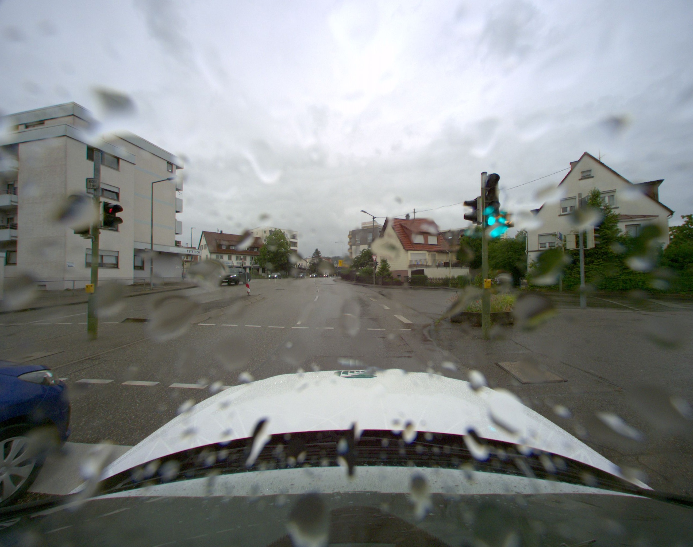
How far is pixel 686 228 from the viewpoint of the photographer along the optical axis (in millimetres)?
24201

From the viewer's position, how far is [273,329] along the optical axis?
7.12 metres

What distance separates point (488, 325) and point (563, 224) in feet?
71.4

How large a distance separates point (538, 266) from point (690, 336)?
68.5 ft

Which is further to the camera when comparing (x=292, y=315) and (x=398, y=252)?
(x=398, y=252)

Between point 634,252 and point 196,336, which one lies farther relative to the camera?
point 634,252

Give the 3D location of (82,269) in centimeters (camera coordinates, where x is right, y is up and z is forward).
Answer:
(-2174, 18, 2097)

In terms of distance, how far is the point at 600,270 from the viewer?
17985 millimetres

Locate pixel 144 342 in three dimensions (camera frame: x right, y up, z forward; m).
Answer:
(-4.50, -1.50, 5.63)

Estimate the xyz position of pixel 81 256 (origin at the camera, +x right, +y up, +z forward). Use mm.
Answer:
(-21756, 1201, 20930)

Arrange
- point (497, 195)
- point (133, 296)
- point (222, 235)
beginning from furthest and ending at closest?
1. point (222, 235)
2. point (133, 296)
3. point (497, 195)

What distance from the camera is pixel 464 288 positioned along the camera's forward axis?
7957mm

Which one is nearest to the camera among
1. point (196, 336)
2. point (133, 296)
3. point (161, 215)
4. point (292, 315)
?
point (196, 336)

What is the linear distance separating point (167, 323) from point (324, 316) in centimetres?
461

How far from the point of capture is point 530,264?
23469 mm

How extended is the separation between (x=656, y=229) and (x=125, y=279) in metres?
43.2

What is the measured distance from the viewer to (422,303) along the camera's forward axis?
12.4 m

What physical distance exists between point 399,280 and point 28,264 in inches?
1321

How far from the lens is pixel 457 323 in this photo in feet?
23.2

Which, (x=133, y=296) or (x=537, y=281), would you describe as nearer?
(x=133, y=296)

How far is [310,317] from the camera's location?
8745 mm

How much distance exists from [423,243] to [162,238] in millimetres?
31622

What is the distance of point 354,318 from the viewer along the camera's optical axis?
8.64 meters
